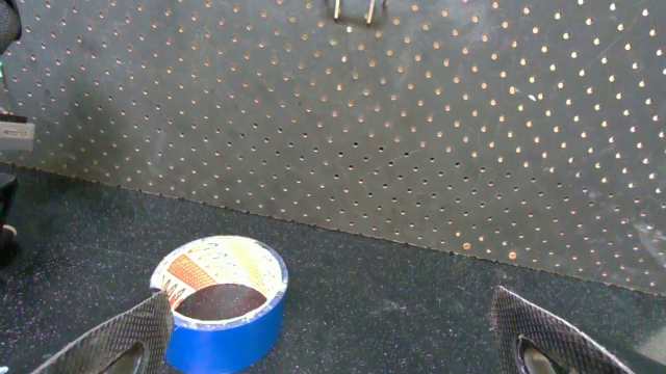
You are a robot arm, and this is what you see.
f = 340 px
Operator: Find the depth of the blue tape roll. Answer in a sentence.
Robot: The camera depth at the blue tape roll is 0.220 m.
